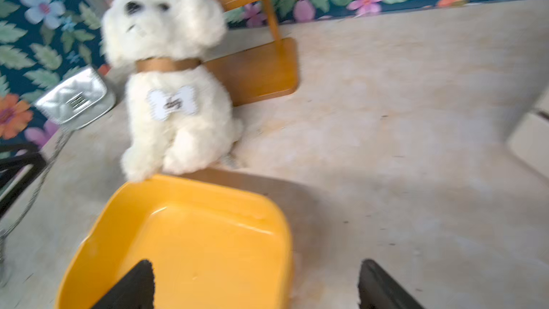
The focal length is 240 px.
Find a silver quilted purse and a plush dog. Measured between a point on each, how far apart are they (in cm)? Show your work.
Silver quilted purse: pixel (81, 99), depth ≈ 54.3 cm
Plush dog: pixel (163, 21), depth ≈ 27.2 cm
Gap across the image ≈ 27.5 cm
Depth gap = 54.3 − 27.2 = 27.1 cm
Distance = √(gap across the image² + depth gap²) = √(27.5² + 27.1²) = 38.6 cm
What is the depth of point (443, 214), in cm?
23.3
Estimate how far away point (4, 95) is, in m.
0.578
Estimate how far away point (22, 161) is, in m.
0.245
